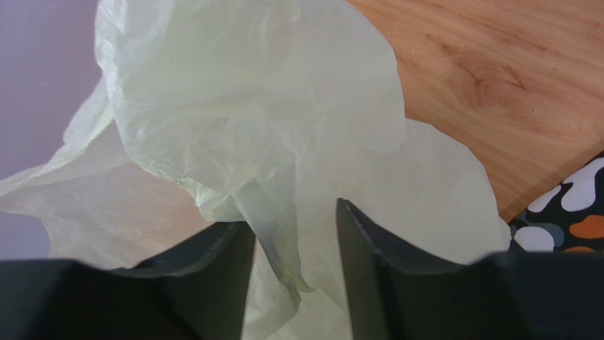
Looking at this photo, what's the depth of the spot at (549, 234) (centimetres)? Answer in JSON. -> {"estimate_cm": 24.3}
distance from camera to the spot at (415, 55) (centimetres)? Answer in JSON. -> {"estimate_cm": 37.7}
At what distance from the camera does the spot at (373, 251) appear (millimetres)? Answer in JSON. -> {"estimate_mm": 80}
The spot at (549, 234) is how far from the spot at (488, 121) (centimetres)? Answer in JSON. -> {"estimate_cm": 13.3}
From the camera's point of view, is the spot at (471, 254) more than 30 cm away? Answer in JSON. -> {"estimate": false}
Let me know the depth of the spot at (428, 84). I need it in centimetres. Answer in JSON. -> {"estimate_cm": 36.3}
